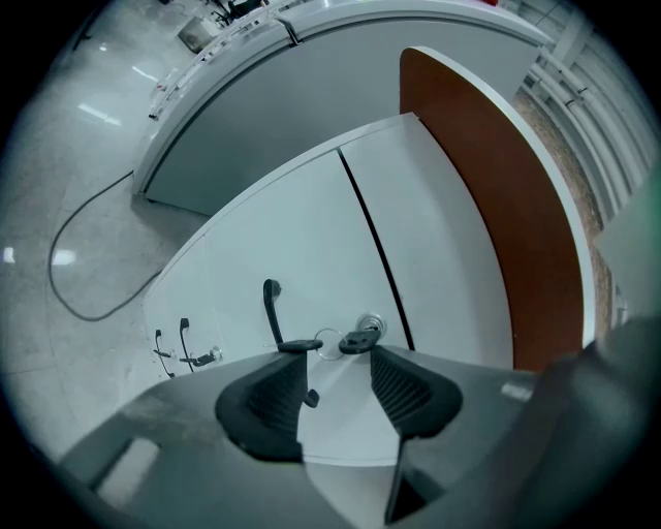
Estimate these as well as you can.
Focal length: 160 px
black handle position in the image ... (272, 310)
